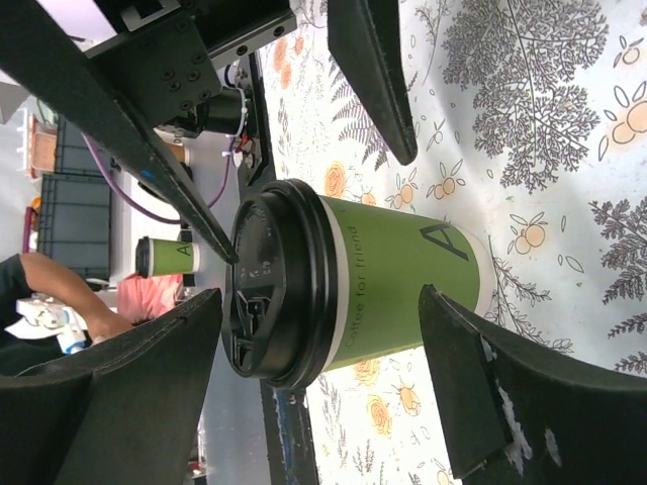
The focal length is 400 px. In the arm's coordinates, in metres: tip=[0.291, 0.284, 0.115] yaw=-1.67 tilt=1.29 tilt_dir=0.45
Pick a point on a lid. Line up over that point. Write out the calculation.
Lid: at (281, 282)
Going straight down, the gripper lands at: (320, 297)
Error right in the image: about 0.001 m
Error up in the image: about 0.005 m
Image right, in the arm's axes = (cos(yaw), sin(yaw)) = (cos(-1.67), sin(-1.67)) = (-0.099, -0.995)
Image up, in the arm's axes = (-sin(yaw), cos(yaw)) = (0.995, -0.099)
Move = error right * image right + error up * image up = 0.001 * (-0.099, -0.995) + 0.005 * (0.995, -0.099) = (0.005, -0.001) m
Goal = tip + move = (0.291, 0.284) + (0.005, -0.001) = (0.296, 0.283) m
Distance to move = sqrt(0.005^2 + (-0.001)^2) = 0.005 m
Lined up to begin with (within 0.02 m)? 0.005 < 0.02, so yes
